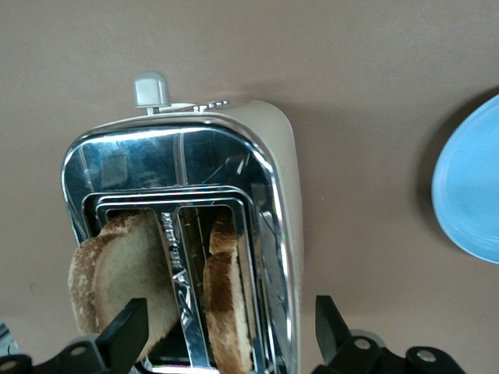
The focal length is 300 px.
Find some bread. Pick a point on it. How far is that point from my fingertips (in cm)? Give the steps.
Where the fingertips would meet: at (233, 304), depth ≈ 16.4 cm
Bread: at (224, 298), depth ≈ 17.7 cm
Ahead = object depth − fingertip depth = 17.7 − 16.4 = 1.3 cm
Right of the fingertips ≈ -0.6 cm
Down from the fingertips ≈ 0.1 cm
Total distance = √(ahead² + right² + down²) = √(1.3² + (-0.6)² + 0.1²) = 1.4 cm
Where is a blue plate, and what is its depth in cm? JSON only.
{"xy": [465, 187], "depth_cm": 32.6}
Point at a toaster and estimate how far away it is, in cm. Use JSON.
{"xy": [181, 161], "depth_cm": 18.1}
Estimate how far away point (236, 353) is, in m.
0.18
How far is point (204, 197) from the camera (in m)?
0.19
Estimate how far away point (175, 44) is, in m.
0.34
